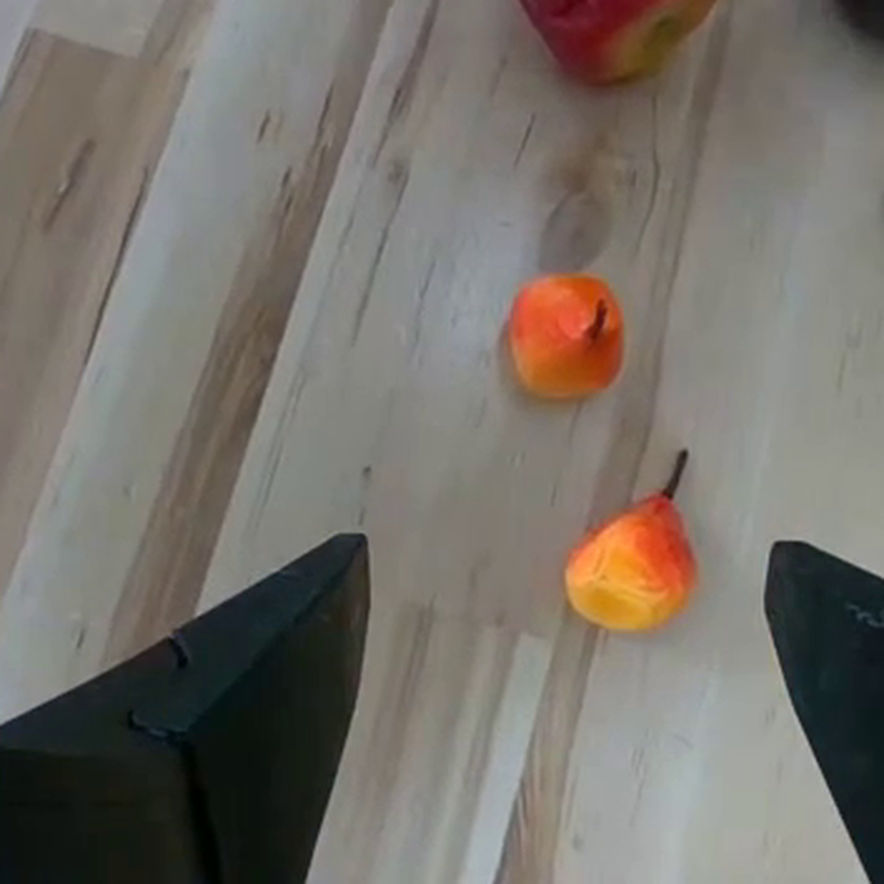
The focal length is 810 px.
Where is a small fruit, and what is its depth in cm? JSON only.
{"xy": [564, 329], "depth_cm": 18.9}
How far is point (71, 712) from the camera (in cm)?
6.2
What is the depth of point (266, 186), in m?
0.213
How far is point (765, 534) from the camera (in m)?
0.217
